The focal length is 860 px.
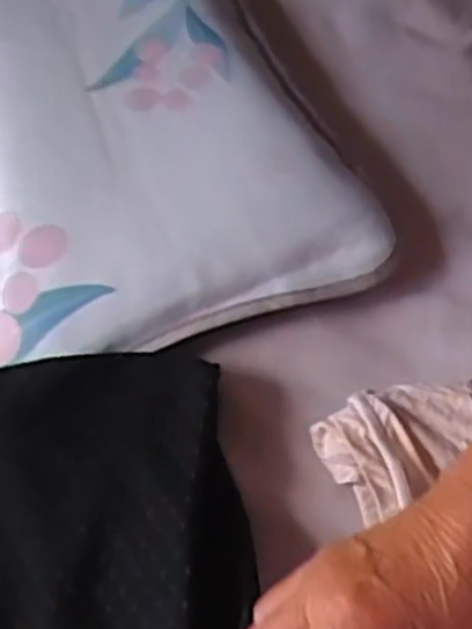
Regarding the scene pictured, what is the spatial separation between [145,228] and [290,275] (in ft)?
0.308

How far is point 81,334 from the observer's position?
51.3cm

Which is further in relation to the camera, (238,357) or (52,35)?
(52,35)

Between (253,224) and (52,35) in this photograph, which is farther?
(52,35)

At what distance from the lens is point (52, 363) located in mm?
500

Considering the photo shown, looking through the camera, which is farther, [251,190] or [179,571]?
[251,190]

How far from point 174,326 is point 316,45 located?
266 mm

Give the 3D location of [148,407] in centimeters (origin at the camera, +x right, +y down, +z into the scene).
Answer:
(-4.9, 5.2, 48.5)

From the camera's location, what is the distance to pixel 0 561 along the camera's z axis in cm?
43.8

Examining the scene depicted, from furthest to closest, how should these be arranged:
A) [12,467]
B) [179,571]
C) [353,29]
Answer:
[353,29], [12,467], [179,571]

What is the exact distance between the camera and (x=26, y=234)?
0.537m

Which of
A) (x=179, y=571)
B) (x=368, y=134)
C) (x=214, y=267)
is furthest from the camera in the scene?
(x=368, y=134)

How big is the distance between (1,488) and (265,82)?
318mm

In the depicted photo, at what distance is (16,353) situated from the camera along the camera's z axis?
51.5 cm

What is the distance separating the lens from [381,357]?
52.5 cm

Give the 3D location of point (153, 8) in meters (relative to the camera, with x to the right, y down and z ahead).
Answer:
(-0.058, -0.215, 0.621)

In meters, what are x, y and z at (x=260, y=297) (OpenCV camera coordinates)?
(0.015, -0.010, 0.523)

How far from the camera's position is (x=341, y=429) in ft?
1.567

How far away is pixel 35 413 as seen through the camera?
484 millimetres

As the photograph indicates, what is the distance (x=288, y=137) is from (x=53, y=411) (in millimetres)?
230

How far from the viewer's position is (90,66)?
602 millimetres

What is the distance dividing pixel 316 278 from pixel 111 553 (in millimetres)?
204

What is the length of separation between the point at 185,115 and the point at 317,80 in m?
0.108
